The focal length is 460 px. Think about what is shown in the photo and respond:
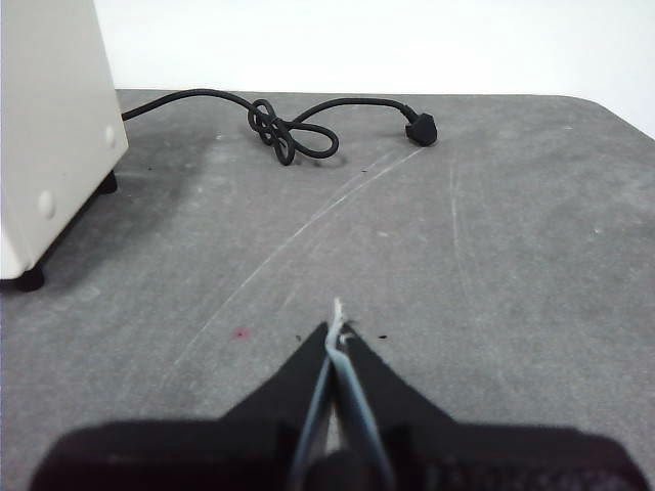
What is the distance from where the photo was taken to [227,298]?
12.27 inches

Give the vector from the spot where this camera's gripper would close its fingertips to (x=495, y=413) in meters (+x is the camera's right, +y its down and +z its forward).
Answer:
(0.084, 0.063, 0.108)

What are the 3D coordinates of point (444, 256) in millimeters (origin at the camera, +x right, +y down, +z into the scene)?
(84, 10, 358)

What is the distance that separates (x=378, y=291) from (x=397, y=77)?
49.0 cm

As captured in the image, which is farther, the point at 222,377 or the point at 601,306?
the point at 601,306

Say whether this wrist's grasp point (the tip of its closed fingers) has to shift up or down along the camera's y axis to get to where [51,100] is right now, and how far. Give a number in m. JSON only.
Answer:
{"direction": "up", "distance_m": 0.121}

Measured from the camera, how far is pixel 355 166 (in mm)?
496

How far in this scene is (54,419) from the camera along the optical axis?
0.23 m

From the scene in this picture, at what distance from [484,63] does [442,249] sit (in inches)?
17.86

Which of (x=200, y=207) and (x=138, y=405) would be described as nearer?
(x=138, y=405)

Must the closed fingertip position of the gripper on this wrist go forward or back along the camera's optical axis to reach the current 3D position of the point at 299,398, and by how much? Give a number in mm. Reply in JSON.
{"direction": "back", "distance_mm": 49}

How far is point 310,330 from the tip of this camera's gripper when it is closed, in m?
0.16

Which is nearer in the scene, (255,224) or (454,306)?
(454,306)

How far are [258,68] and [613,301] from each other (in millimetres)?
581

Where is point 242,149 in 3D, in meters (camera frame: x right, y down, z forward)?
(-0.106, -0.107, 0.523)

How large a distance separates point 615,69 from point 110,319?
0.76 meters

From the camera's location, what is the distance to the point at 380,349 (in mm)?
277

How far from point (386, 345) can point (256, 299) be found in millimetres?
93

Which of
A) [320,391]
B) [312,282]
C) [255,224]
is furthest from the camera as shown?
[255,224]

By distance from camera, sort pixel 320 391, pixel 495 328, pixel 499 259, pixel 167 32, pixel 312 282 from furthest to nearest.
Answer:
pixel 167 32 → pixel 499 259 → pixel 312 282 → pixel 495 328 → pixel 320 391

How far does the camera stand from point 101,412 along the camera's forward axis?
0.24 meters

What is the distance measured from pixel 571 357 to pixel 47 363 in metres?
0.30

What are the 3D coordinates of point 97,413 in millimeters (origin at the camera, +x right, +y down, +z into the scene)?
(-121, 87, 236)

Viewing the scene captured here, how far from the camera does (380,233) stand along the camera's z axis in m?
0.38

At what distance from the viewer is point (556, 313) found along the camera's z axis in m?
0.31

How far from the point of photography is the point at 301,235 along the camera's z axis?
0.38m

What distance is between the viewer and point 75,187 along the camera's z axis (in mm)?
340
